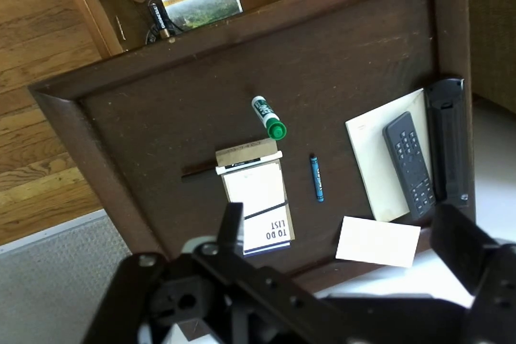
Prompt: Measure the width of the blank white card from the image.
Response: Something like 7 centimetres.

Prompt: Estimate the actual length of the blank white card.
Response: around 13 centimetres

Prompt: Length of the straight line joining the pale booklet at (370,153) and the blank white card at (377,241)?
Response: About 15 centimetres.

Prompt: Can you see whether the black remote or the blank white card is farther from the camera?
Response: The blank white card is deeper.

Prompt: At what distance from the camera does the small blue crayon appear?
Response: The small blue crayon sits about 51 centimetres away.

